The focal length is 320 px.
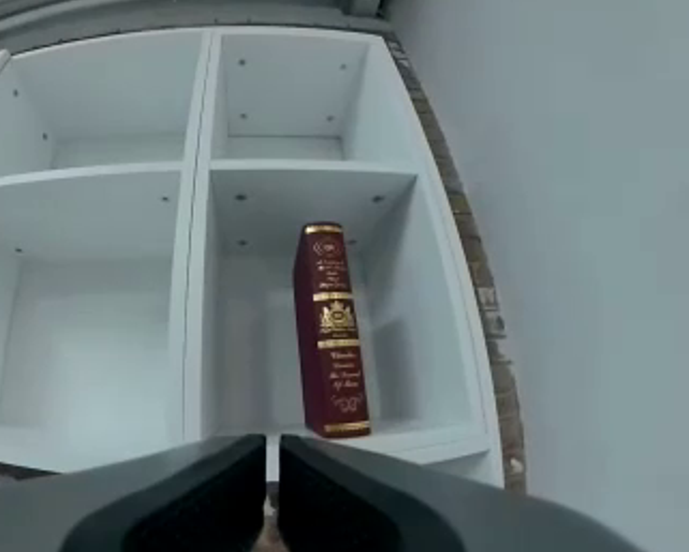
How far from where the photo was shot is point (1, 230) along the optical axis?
0.33 meters

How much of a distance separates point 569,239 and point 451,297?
0.37m

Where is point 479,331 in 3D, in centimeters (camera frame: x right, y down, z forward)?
(14.5, 5.8, 34.2)

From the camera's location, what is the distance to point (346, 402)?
0.955ft

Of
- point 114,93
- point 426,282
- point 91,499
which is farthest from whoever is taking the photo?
point 114,93

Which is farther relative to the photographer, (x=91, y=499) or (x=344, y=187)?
(x=344, y=187)

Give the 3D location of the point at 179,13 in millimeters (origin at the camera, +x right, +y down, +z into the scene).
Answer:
(-558, -976, 897)

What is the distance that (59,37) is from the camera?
0.76m

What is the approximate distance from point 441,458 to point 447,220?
25.8 centimetres

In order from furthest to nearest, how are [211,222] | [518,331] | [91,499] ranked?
1. [518,331]
2. [211,222]
3. [91,499]

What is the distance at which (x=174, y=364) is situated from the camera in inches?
9.91

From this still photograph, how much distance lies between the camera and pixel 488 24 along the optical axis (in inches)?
25.87

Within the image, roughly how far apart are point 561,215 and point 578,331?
210mm

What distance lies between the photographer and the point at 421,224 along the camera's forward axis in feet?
1.32

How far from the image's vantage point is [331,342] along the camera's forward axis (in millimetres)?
309

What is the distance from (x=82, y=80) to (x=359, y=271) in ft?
2.11

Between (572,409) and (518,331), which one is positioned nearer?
(572,409)

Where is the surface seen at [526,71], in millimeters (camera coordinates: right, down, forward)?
(390, -413, 587)

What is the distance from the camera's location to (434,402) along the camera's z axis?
0.37 meters

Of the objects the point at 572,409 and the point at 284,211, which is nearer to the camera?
the point at 284,211

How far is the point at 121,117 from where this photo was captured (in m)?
0.53

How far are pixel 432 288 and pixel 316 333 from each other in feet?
0.50

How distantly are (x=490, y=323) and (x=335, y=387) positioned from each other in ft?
1.76
